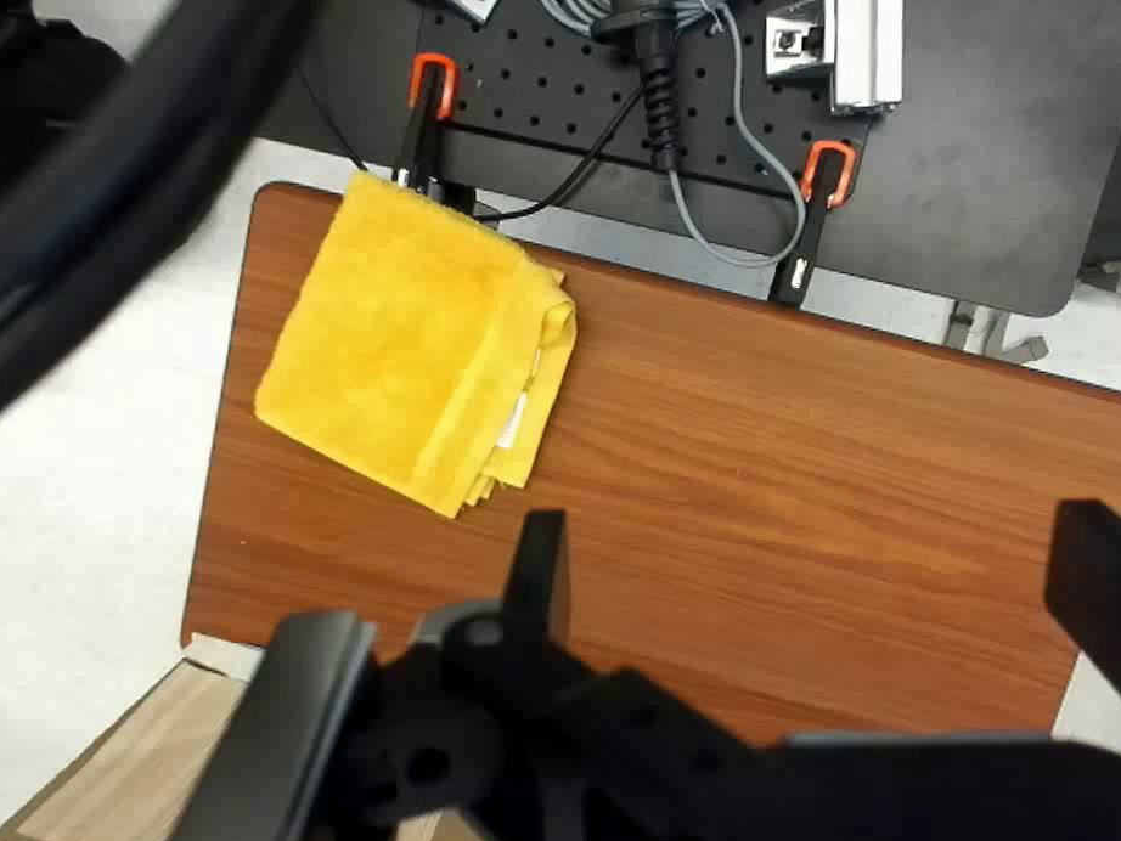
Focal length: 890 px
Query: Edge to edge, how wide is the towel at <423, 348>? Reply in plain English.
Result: Around 16.9 cm across.
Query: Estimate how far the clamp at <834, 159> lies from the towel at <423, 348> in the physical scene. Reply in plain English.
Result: About 28.3 cm.
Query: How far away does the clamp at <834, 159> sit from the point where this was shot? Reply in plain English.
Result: About 56.3 cm.
